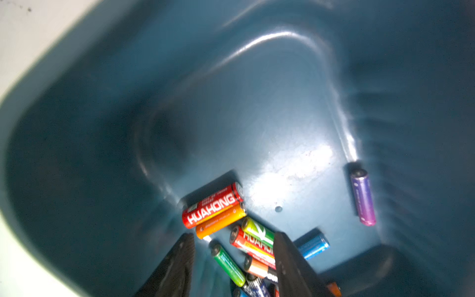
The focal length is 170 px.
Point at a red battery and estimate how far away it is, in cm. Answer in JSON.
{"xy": [220, 201], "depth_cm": 11.6}
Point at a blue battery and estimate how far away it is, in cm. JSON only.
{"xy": [317, 244], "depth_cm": 13.6}
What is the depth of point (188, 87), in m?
0.102
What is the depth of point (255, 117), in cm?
10.7
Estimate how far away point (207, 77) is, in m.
0.100
